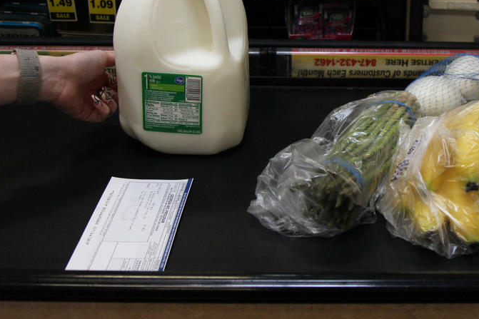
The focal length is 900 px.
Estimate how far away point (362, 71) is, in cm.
125.3
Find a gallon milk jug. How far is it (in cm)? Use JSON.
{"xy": [182, 53], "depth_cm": 105.4}
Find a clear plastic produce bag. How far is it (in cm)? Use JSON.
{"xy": [334, 169], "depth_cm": 97.1}
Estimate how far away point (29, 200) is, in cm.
101.7
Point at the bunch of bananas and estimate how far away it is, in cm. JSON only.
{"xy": [452, 176], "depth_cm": 98.3}
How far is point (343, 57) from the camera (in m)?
1.24
